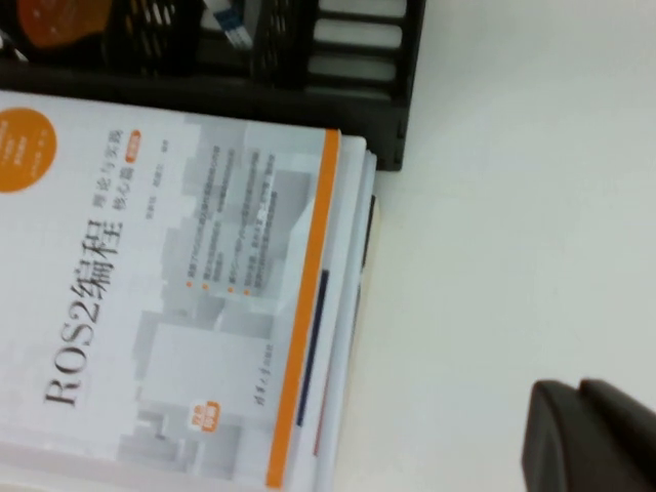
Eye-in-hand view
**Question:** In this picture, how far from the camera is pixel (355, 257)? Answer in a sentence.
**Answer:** It's roughly 35.8 centimeters from the lens.

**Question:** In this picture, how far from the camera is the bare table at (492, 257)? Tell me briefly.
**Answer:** About 39.8 centimeters from the camera.

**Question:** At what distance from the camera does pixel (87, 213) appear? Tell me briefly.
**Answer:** About 33.5 centimeters.

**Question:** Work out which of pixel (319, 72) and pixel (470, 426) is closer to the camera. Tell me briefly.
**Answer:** Pixel (470, 426), I think.

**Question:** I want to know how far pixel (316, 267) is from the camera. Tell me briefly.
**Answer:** Estimated at 32.6 centimeters.

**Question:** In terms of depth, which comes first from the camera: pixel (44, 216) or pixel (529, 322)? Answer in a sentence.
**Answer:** That would be pixel (44, 216).

